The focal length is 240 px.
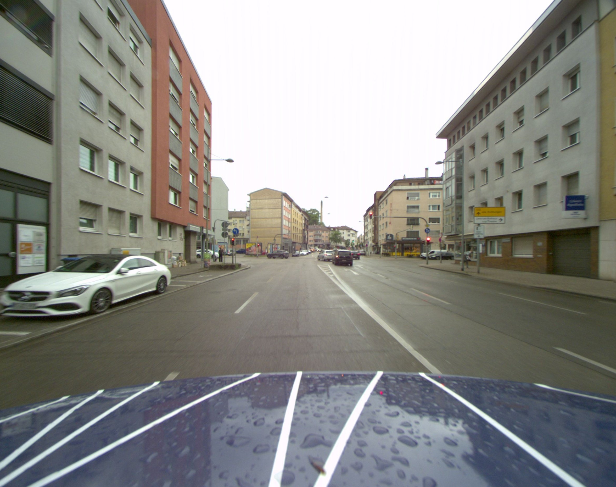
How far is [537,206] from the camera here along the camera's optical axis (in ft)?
53.6

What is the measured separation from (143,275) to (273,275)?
29.5ft

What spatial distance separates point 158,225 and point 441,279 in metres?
19.1

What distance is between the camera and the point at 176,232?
19.6 metres

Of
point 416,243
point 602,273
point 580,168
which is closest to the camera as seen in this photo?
point 602,273

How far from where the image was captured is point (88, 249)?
1062 cm

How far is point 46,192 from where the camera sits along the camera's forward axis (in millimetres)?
8958

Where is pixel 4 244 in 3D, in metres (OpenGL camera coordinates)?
(-10.08, -0.03, -7.56)

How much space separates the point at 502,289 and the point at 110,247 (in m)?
19.2

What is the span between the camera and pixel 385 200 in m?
62.3

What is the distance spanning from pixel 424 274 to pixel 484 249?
845 centimetres

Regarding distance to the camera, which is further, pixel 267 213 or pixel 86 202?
pixel 267 213

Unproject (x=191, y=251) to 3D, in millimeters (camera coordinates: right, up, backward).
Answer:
(-11415, -766, -22831)

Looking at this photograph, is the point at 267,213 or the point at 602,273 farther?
the point at 267,213

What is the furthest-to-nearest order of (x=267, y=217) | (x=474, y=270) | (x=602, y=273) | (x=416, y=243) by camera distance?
(x=267, y=217) → (x=416, y=243) → (x=474, y=270) → (x=602, y=273)

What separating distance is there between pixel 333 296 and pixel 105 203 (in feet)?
40.2

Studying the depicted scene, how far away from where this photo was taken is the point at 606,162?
40.8ft

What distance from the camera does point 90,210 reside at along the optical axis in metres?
11.1

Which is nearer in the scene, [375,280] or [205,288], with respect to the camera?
[205,288]

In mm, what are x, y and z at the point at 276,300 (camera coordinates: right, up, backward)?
(-1077, -1936, -7980)

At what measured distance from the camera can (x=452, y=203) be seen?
25.9 m

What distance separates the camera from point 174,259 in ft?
60.1

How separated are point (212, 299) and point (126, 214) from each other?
9421mm
